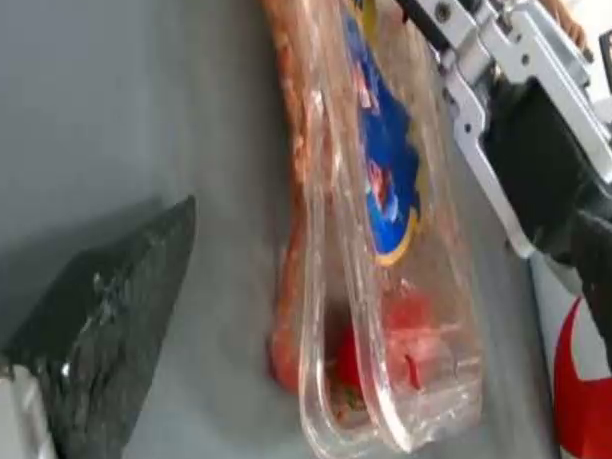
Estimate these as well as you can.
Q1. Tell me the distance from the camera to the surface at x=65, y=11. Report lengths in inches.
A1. 4.7

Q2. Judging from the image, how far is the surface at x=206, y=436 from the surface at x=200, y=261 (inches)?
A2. 1.3

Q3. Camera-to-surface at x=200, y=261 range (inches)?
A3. 5.2

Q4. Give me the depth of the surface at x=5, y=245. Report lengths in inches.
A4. 3.9

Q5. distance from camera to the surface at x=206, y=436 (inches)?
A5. 4.7

